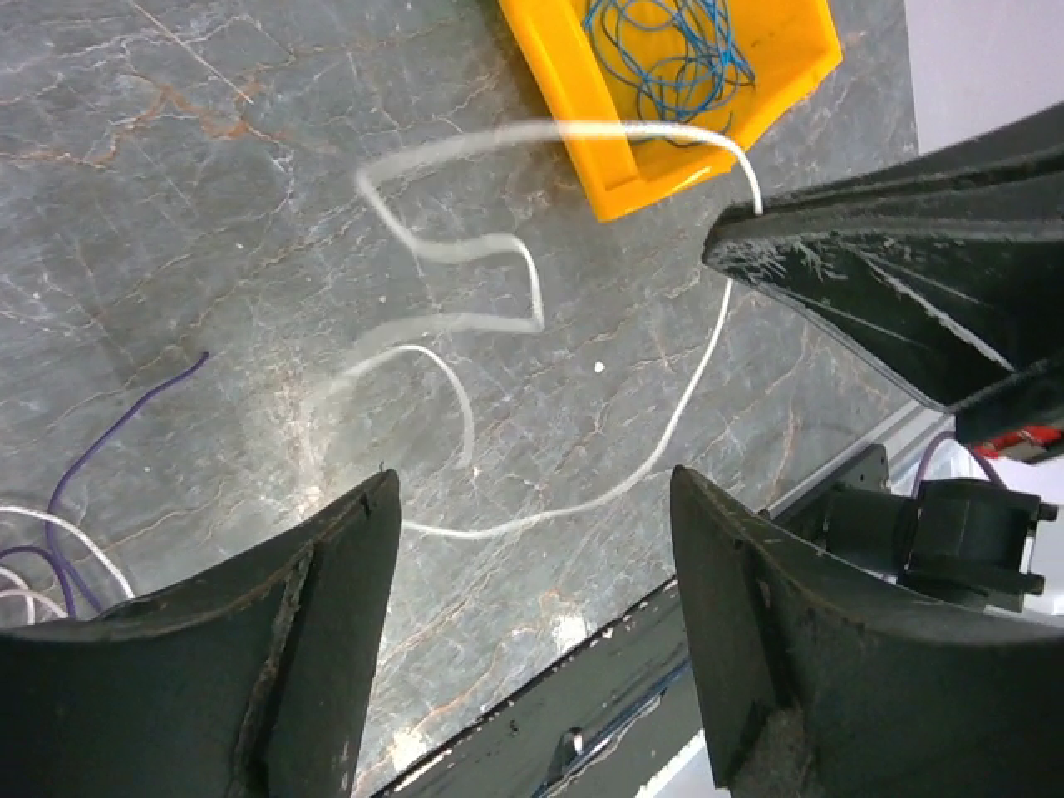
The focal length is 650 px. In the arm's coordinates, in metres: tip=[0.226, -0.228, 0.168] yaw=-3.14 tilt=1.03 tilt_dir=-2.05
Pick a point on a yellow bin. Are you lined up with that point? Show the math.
Yellow bin: pixel (788, 40)
Where the gripper would land, going straight down: (306, 447)
Error right in the image ≈ 0.260 m
Error up in the image ≈ 0.231 m
Image right, in the arm's axes = (cos(yaw), sin(yaw)) = (cos(-3.14), sin(-3.14)) = (-1.000, -0.002)
Image up, in the arm's axes = (-sin(yaw), cos(yaw)) = (0.002, -1.000)
Move = error right · image right + error up · image up = 0.260 · (-1.000, -0.002) + 0.231 · (0.002, -1.000) = (-0.260, -0.232) m
Target = tip + move = (0.226, -0.228) + (-0.260, -0.232) = (-0.034, -0.460) m
Distance to move = √((-0.260)² + (-0.232)²) = 0.348 m
Lined up (within 0.02 m)? 0.348 ≥ 0.02, so no
